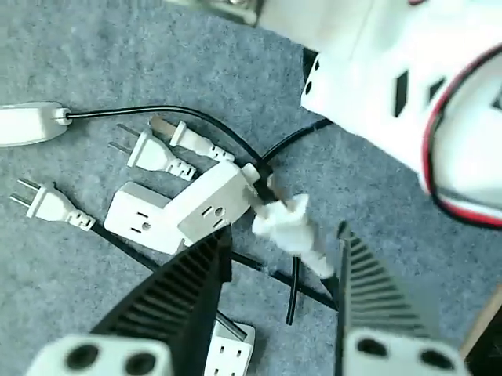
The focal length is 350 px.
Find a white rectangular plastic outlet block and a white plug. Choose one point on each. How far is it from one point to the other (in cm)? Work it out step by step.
White rectangular plastic outlet block: at (133, 217), depth ≈ 22.0 cm
White plug: at (51, 207), depth ≈ 24.4 cm
Difference in the image plane ≈ 6.4 cm
Depth difference = 24.4 - 22.0 = 2.4 cm
Distance = sqrt(difference in the image plane^2 + depth difference^2) = sqrt(6.4^2 + 2.4^2) = 6.8 cm
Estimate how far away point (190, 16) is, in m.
0.20
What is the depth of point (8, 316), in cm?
28.2
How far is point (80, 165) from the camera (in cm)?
23.6
